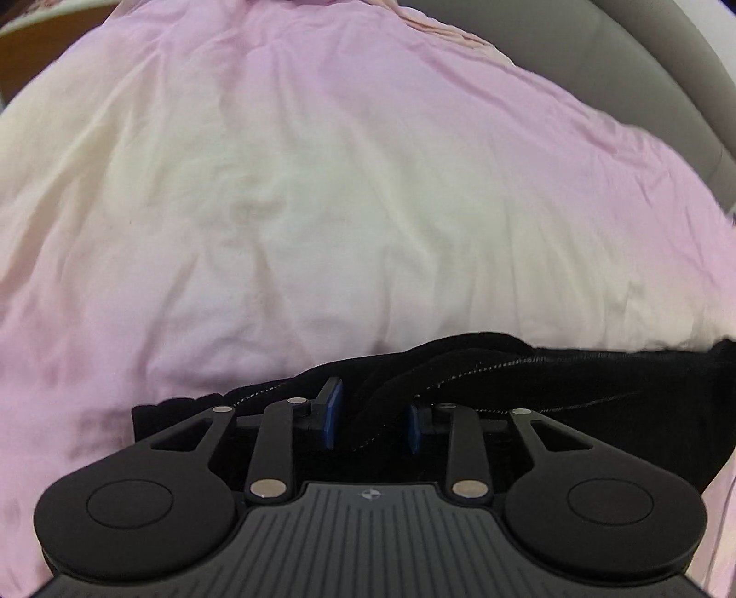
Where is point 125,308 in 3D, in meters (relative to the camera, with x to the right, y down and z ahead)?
(-0.128, 0.002, 0.146)

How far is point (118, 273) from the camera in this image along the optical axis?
150 mm

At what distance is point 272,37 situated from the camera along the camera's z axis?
0.267 m

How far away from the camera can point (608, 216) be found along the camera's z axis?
1.120 feet

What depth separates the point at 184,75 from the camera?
0.204 m

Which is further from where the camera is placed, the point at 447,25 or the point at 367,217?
the point at 447,25

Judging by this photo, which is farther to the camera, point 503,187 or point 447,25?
point 447,25

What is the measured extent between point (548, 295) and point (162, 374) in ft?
0.870

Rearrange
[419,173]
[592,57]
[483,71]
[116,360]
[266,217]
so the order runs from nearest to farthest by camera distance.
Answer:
[116,360]
[266,217]
[419,173]
[483,71]
[592,57]

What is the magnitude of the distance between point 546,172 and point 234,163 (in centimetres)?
30.9

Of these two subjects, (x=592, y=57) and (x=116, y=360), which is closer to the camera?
(x=116, y=360)

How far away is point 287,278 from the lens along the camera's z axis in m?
0.182

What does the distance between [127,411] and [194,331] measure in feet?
0.180

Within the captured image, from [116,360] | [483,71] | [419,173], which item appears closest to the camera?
[116,360]

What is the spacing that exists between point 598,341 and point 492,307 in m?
0.130

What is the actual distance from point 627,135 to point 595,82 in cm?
19.1

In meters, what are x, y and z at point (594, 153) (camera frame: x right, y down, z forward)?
(0.343, -0.232, 0.399)

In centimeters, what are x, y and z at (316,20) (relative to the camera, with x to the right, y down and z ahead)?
(-6.4, -34.3, 29.9)

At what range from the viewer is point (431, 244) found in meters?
0.219

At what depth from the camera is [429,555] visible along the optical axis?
0.144 feet

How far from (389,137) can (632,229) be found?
37.2 centimetres

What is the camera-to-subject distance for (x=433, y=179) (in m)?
0.243

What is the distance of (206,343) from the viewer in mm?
156
